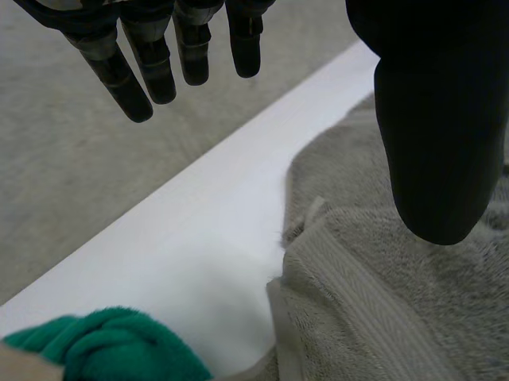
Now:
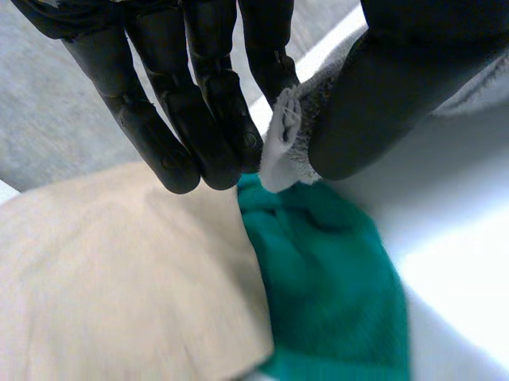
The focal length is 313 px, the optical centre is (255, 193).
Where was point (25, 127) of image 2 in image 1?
out of view
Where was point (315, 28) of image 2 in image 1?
[204, 140]
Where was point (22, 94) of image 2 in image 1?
out of view
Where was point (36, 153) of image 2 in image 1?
out of view
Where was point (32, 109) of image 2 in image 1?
out of view
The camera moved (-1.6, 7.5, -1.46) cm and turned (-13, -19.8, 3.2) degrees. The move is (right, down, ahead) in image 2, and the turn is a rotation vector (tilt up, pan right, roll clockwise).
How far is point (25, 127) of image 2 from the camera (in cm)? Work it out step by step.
Match in image 1: out of view, so can't triangulate
Estimated depth ≈ 50.8 cm
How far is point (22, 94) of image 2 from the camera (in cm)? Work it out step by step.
Match in image 1: out of view, so can't triangulate
Estimated depth ≈ 49.2 cm
